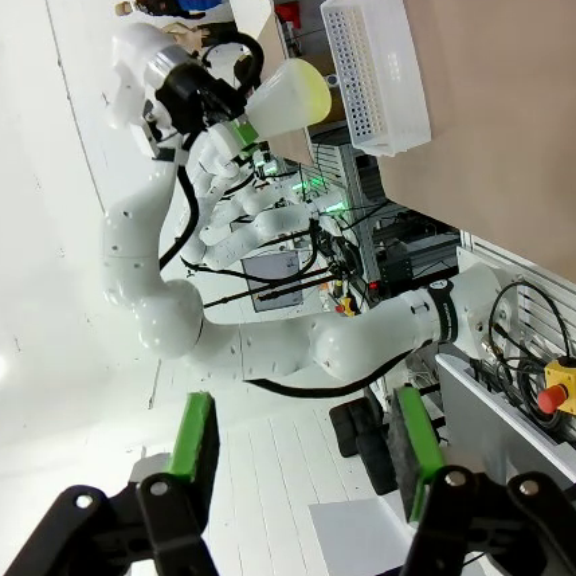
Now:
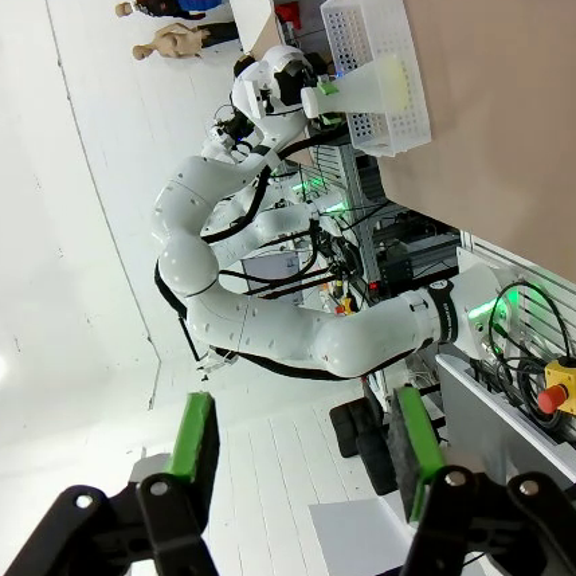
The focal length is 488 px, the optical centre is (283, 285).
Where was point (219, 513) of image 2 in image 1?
[219, 513]
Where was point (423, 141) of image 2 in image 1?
[423, 141]
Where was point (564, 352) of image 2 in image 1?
[564, 352]
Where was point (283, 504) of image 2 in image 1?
[283, 503]
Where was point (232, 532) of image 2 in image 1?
[232, 532]
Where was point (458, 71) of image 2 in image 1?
[458, 71]
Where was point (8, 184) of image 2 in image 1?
[8, 184]
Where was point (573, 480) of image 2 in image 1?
[573, 479]
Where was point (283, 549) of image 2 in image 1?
[283, 549]
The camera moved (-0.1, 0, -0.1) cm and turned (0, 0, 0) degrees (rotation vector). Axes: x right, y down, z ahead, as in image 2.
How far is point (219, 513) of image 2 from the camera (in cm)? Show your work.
In image 1: (219, 513)
Lens distortion: too large to triangulate
Depth by eye ~ 314.2 cm
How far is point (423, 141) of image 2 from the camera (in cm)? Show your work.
In image 1: (423, 141)
Lens distortion: too large to triangulate
Depth by eye ~ 73.4 cm
